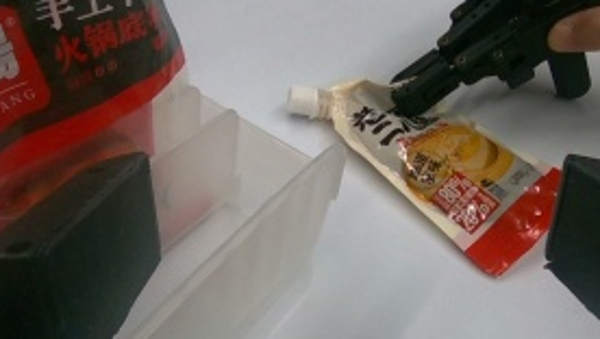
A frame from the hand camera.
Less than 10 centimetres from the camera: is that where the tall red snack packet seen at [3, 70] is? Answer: No
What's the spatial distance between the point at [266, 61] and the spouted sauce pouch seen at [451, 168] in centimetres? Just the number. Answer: 16.0
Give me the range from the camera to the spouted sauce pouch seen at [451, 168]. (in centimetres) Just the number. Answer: 26.3
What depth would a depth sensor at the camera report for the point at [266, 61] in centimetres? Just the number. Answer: 35.0
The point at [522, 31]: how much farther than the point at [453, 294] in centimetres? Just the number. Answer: 4.5
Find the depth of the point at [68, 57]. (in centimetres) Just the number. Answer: 14.8
